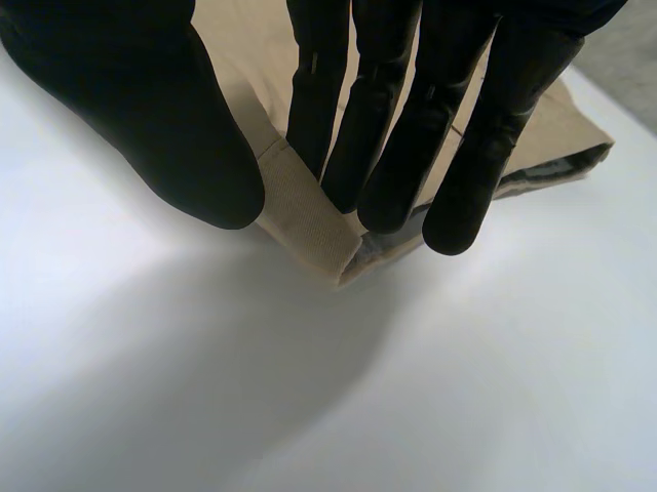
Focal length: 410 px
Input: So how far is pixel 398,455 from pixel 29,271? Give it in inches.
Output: Just about 6.4 inches.
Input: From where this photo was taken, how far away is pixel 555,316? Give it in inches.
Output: It's 9.1 inches away.
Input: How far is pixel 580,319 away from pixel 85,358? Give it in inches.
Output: Straight line: 10.1 inches.
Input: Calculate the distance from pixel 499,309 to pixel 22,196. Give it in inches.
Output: Roughly 9.3 inches.
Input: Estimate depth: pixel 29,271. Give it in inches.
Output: Approximately 6.1 inches.
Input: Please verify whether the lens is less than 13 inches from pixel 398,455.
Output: yes
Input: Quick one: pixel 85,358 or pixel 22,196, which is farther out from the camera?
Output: Pixel 22,196, I'd say.
